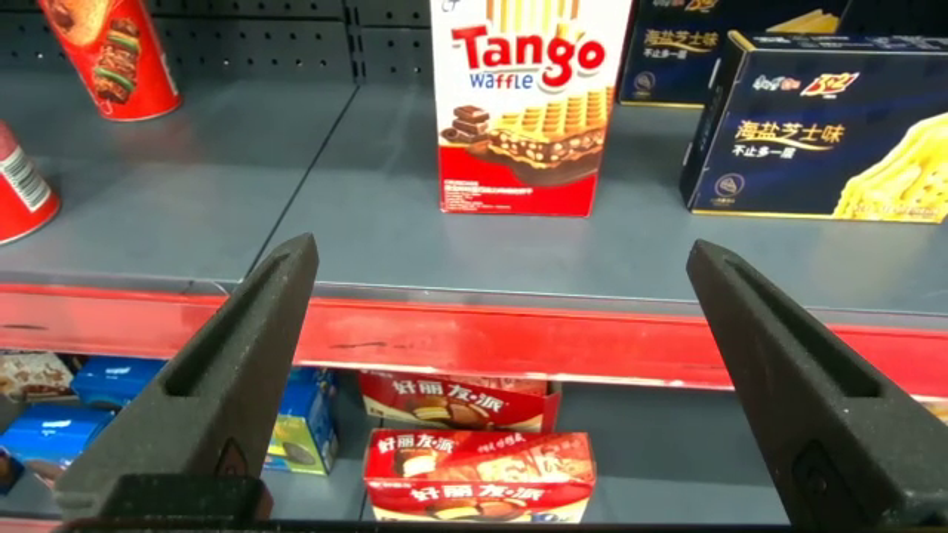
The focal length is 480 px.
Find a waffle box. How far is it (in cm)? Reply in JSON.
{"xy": [468, 475], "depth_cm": 50.6}
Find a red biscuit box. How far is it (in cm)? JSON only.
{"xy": [436, 400], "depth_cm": 61.4}
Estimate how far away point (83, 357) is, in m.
0.647
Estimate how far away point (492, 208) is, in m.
0.324
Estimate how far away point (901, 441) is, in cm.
6.9
